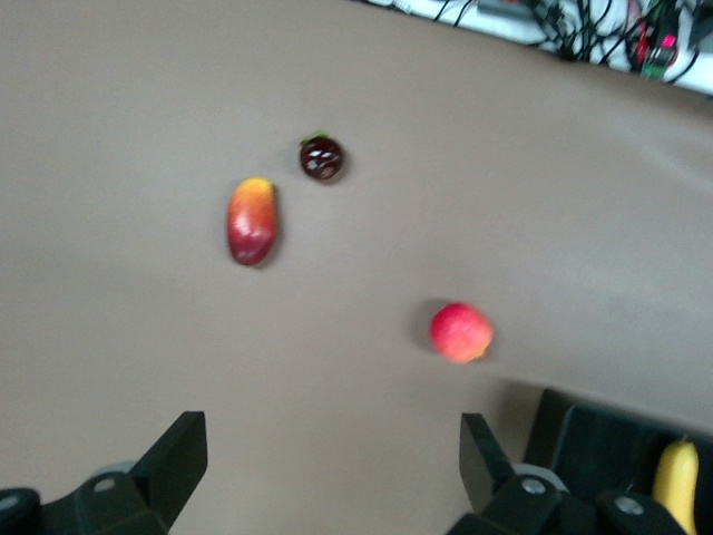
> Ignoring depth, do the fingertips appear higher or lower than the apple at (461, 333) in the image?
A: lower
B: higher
A
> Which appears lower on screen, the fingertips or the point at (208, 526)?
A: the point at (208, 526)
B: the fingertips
A
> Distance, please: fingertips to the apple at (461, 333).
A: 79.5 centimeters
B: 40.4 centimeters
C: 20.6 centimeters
B
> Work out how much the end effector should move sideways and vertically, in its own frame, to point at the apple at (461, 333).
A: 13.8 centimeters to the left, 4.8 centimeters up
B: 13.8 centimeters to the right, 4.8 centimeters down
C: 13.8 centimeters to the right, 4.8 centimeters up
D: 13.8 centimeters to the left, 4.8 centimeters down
B
